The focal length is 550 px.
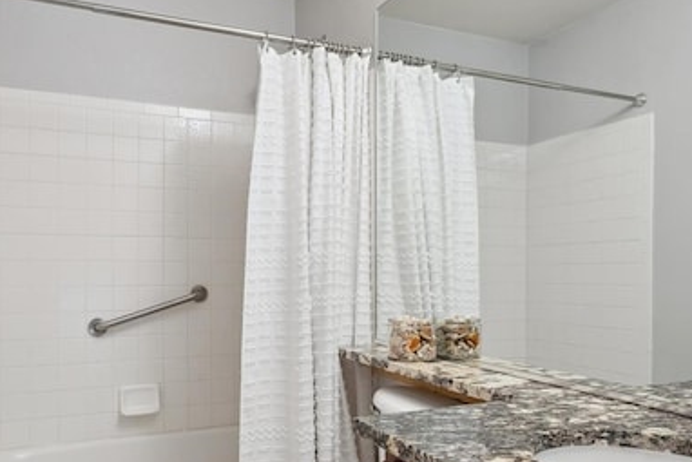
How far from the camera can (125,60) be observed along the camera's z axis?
2456 mm

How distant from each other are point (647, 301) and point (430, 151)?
880 millimetres

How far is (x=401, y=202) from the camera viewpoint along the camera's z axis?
6.33 feet

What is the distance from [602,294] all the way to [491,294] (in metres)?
0.36

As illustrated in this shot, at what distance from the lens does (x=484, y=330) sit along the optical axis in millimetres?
1598

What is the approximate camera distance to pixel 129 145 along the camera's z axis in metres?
2.44

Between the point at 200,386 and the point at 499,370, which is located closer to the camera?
the point at 499,370

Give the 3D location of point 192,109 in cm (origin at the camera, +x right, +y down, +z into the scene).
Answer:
(-73, -57, 259)

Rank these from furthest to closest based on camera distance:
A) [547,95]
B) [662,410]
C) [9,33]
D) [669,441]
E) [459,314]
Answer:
[9,33], [459,314], [547,95], [662,410], [669,441]

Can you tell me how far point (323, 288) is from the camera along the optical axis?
1888 millimetres

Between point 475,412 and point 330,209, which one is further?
point 330,209

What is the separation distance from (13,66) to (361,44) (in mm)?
1445

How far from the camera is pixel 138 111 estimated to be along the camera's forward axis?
97.4 inches

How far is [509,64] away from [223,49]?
1.61m

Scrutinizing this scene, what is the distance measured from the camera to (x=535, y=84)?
139cm

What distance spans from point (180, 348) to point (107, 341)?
322 mm

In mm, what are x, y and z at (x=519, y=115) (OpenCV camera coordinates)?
(424, -285, 1442)

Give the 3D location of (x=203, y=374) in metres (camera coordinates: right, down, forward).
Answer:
(-0.67, 0.67, 2.52)

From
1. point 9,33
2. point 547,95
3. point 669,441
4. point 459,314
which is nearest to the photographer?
point 669,441

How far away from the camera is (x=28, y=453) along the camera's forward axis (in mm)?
2078

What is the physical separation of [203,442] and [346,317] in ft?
3.44

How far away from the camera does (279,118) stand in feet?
6.31

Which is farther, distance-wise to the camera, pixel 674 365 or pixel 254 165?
pixel 254 165
